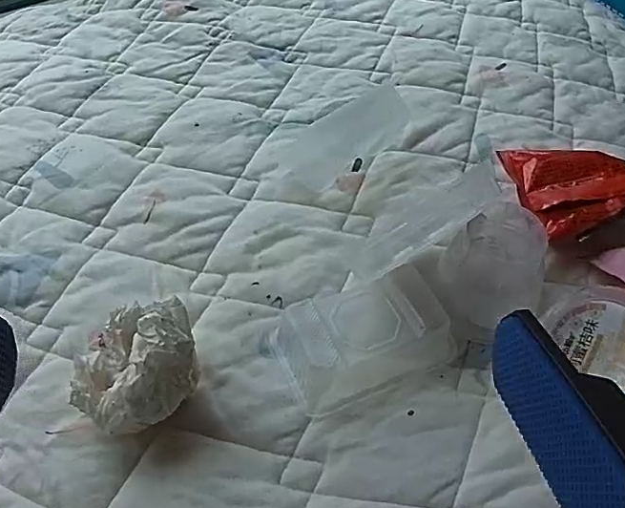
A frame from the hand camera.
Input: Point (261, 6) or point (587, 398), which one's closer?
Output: point (587, 398)
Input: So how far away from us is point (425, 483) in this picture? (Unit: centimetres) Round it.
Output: 26
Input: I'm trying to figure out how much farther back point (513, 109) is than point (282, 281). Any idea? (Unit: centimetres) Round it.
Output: 11
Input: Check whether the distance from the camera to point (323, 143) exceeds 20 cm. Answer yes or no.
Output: Yes.
